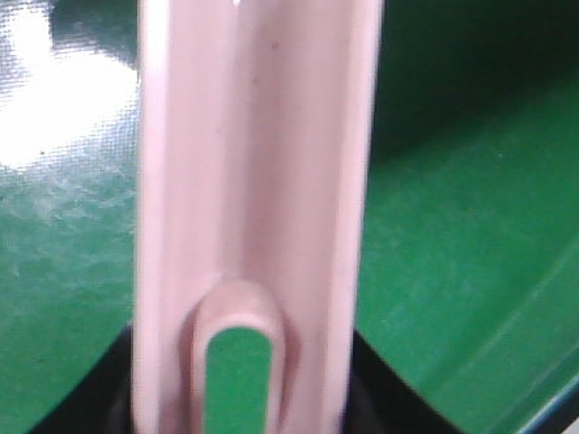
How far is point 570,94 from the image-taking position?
0.169 metres

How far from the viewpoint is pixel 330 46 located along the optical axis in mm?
104

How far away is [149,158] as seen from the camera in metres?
0.093

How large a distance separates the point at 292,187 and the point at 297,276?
1.5 cm

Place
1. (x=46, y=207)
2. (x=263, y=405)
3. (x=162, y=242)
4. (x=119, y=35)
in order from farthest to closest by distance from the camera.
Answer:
(x=263, y=405) → (x=46, y=207) → (x=119, y=35) → (x=162, y=242)

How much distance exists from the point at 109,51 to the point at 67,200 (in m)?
0.044

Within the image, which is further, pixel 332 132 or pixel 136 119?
pixel 136 119

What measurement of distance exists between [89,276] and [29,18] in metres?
0.074

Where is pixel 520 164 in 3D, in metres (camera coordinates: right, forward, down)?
(0.061, 0.178, -0.014)

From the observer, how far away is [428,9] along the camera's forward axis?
0.159 meters

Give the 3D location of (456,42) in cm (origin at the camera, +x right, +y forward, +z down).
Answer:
(4.1, 16.4, -4.3)

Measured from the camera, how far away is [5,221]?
173mm

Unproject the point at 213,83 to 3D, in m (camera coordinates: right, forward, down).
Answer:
(-0.013, 0.109, -0.023)

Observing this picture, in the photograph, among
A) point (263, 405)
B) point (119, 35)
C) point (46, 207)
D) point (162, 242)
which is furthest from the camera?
point (263, 405)

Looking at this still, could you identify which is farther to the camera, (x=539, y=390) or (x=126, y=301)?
(x=539, y=390)

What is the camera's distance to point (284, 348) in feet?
0.338

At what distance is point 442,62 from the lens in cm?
16.5

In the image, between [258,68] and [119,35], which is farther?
[119,35]

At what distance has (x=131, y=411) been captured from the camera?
0.085 metres

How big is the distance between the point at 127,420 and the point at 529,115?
13.1cm

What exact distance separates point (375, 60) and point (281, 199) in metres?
0.067

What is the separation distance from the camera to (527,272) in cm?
19.6

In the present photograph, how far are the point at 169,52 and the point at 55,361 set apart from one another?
138mm
